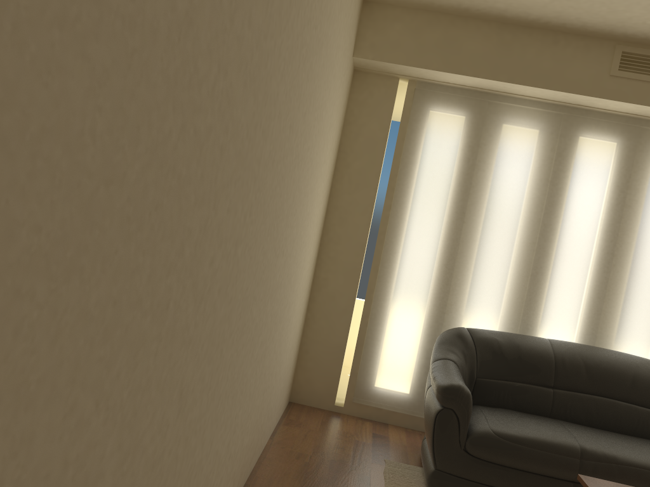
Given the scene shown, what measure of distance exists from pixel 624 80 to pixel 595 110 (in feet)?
1.07

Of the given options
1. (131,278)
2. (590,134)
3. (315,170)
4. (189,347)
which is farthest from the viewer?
(590,134)

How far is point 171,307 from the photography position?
1.27m

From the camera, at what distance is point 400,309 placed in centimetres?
425

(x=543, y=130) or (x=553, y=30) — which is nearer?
(x=553, y=30)

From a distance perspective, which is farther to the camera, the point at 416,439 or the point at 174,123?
the point at 416,439

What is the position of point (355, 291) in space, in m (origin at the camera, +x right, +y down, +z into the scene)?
(0.24, 0.37, 4.30)

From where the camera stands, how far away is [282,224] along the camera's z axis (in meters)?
2.51

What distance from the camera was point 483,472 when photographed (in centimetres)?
319

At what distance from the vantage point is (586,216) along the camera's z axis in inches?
162

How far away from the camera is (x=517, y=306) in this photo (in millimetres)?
4169

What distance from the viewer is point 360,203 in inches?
169

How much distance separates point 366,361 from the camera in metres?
4.28

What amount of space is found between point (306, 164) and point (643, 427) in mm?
2808

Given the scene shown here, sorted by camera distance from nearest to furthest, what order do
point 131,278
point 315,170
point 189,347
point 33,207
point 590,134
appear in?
point 33,207 → point 131,278 → point 189,347 → point 315,170 → point 590,134

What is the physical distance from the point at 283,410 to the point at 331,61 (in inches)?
96.4

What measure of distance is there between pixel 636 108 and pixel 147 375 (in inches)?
152

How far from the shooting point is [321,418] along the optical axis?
411 cm

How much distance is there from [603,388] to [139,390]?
3432 mm

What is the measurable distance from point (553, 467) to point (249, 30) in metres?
2.87

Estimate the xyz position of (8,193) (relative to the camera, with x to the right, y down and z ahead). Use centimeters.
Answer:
(-36, -6, 65)

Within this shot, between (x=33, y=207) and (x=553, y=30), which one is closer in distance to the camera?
(x=33, y=207)

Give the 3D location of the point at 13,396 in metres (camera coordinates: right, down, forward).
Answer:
(-0.41, 0.20, 0.74)
